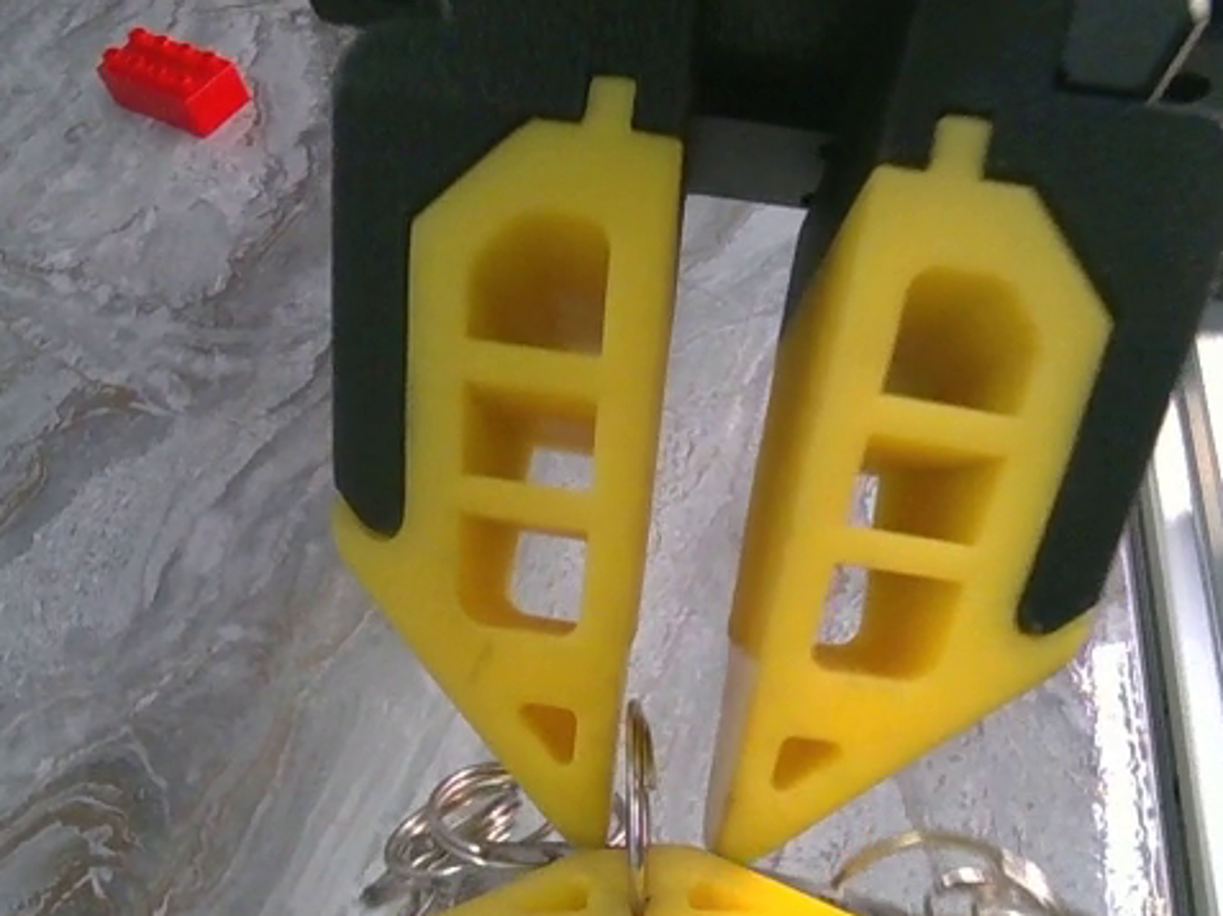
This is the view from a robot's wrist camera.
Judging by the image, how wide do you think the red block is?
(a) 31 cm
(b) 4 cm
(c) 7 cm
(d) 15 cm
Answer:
(b) 4 cm
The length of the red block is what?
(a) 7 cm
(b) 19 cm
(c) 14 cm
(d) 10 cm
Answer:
(a) 7 cm
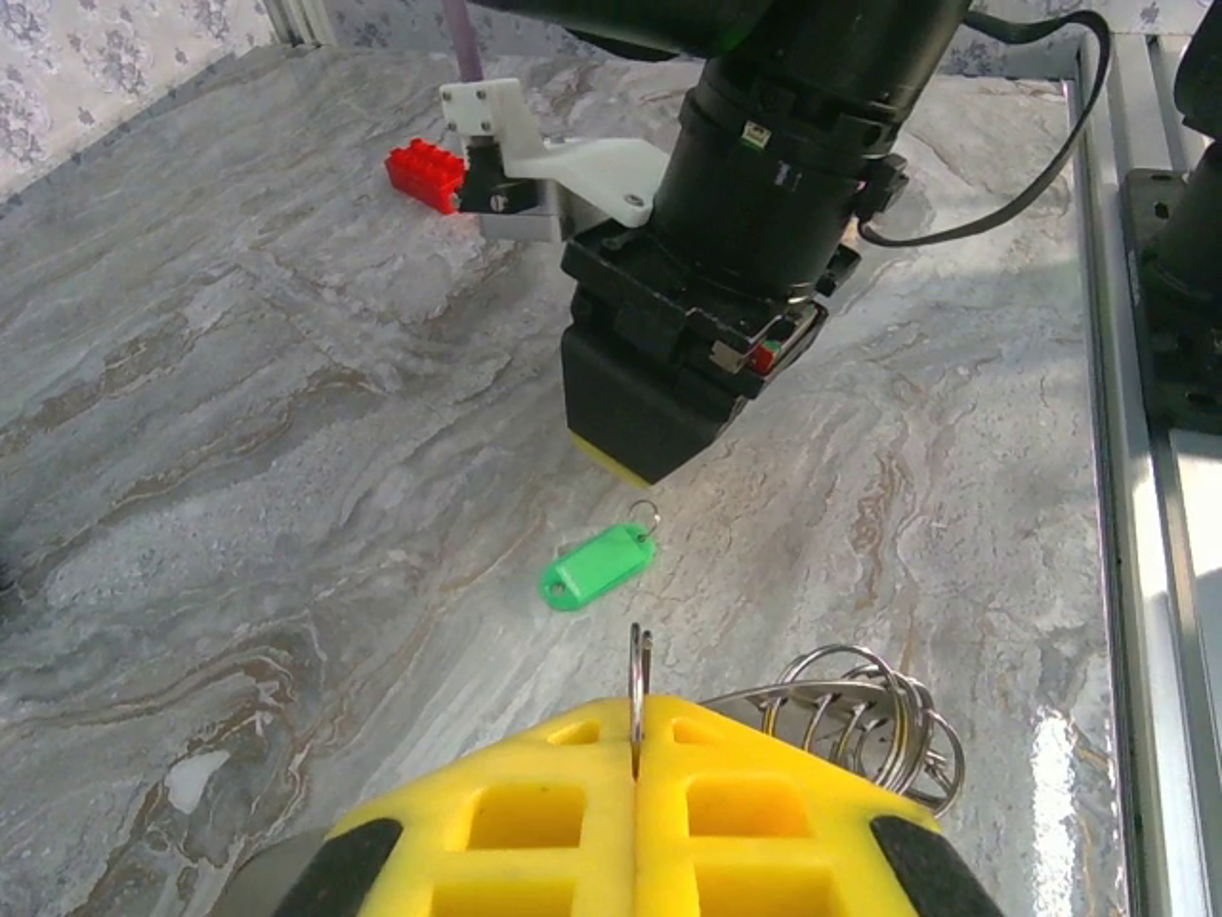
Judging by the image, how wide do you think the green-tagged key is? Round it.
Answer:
2 cm
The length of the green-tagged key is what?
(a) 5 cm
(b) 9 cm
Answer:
(a) 5 cm
